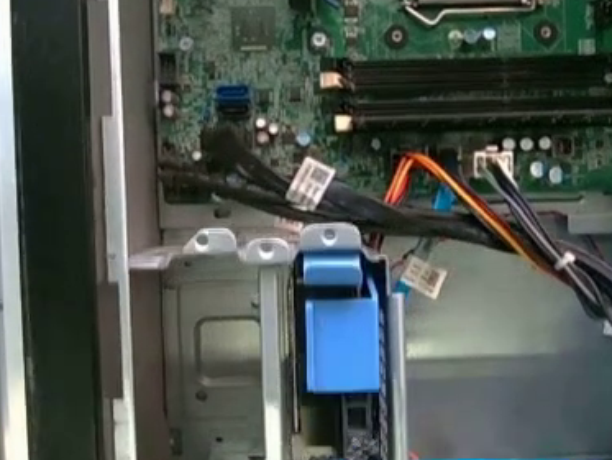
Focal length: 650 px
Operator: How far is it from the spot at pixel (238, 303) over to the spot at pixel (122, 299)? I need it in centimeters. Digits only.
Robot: 17.1
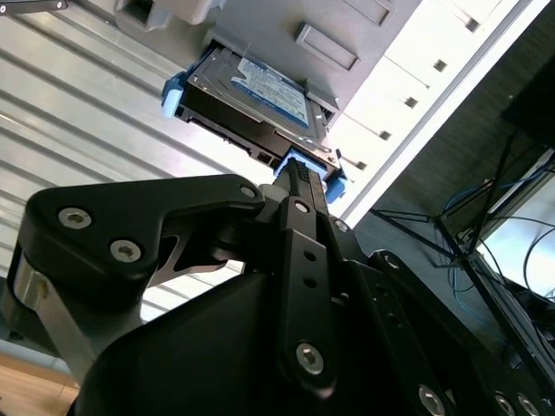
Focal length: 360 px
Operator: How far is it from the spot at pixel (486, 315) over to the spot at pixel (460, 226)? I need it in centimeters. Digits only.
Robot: 56.3
